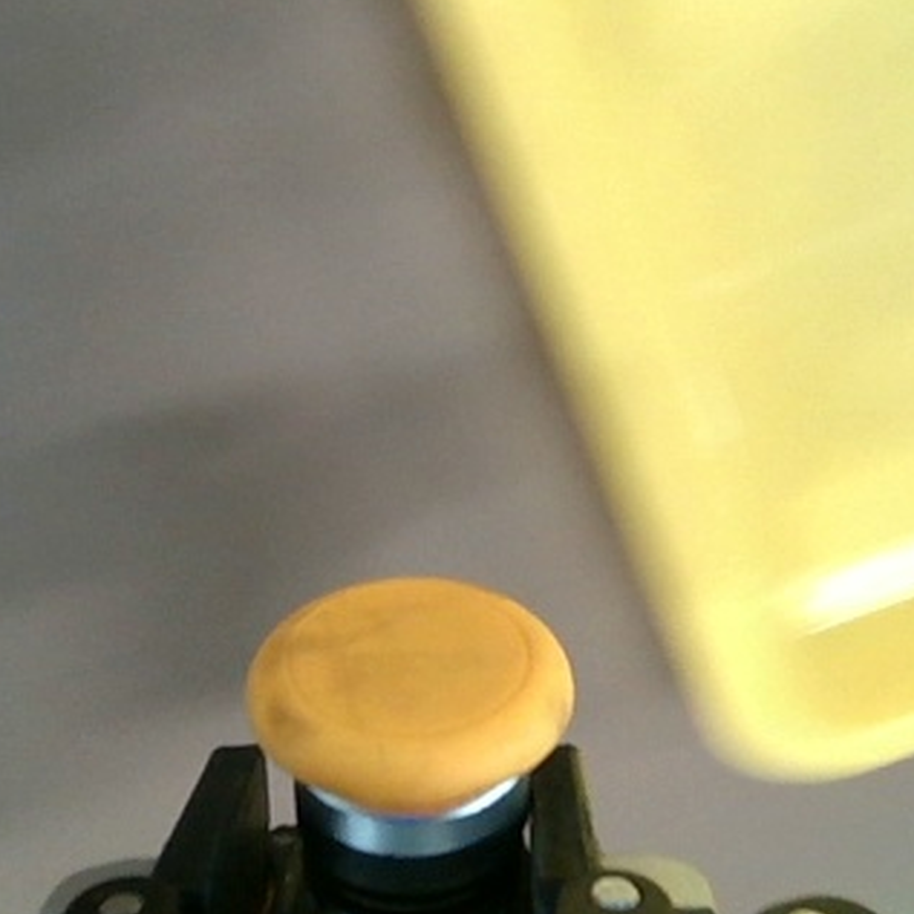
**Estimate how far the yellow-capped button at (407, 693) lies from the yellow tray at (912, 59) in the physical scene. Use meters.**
Roughly 0.163 m in a straight line.

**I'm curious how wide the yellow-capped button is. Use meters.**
The yellow-capped button: about 0.040 m.

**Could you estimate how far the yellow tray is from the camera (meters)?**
Around 0.218 m.

